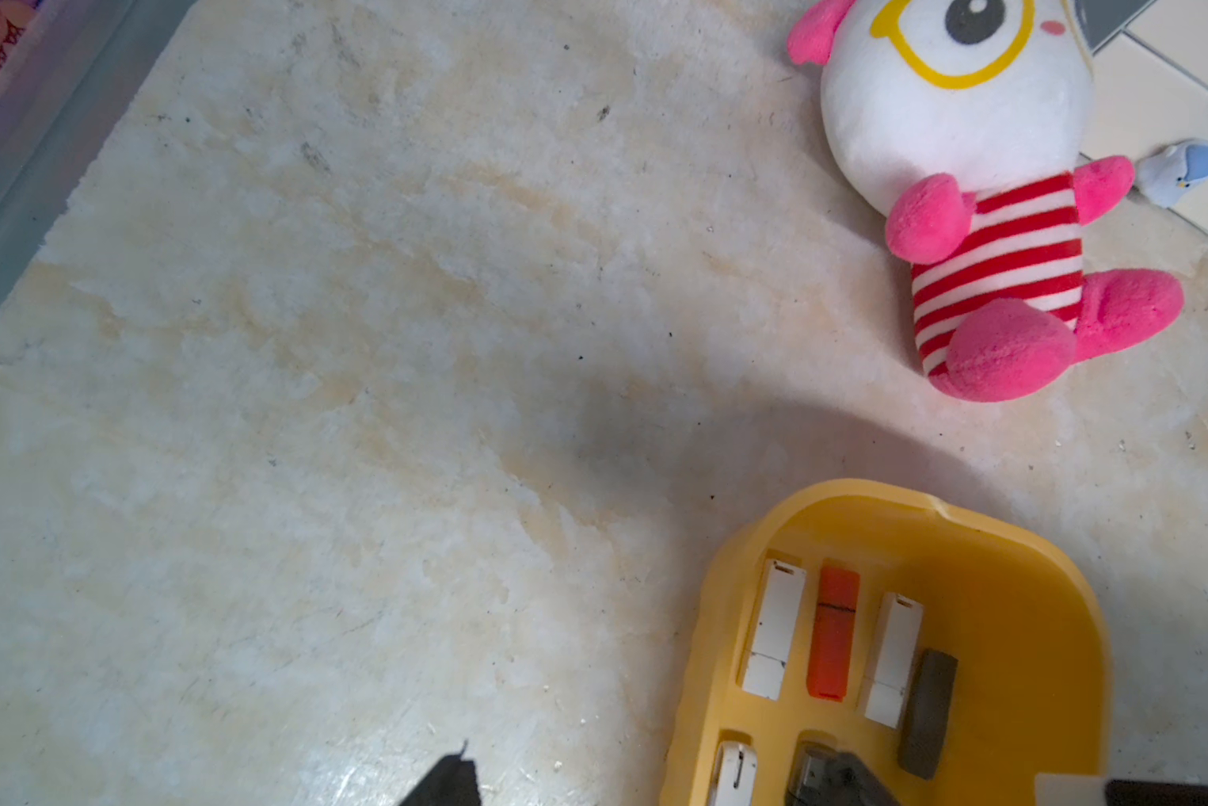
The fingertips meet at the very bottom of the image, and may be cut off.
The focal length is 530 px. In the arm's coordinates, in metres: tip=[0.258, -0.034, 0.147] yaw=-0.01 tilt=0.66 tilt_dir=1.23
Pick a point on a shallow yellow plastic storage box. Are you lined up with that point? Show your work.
Shallow yellow plastic storage box: at (1011, 609)
Going straight down, the gripper lands at: (584, 654)
Gap right in the picture ≈ 0.187 m
Gap up in the picture ≈ 0.015 m
Picture right, in the arm's axes = (cos(yaw), sin(yaw)) = (cos(-0.01), sin(-0.01)) = (1.000, -0.010)
Picture up, in the arm's axes = (-sin(yaw), cos(yaw)) = (0.010, 1.000)
Move = gap right * picture right + gap up * picture up = 0.187 * (1.000, -0.010) + 0.015 * (0.010, 1.000) = (0.187, 0.013) m
Goal = tip + move = (0.258, -0.034) + (0.187, 0.013) = (0.445, -0.021) m
Length of the move = sqrt(0.187^2 + 0.013^2) = 0.187 m
Lined up (within 0.02 m)? 0.187 >= 0.02, so no
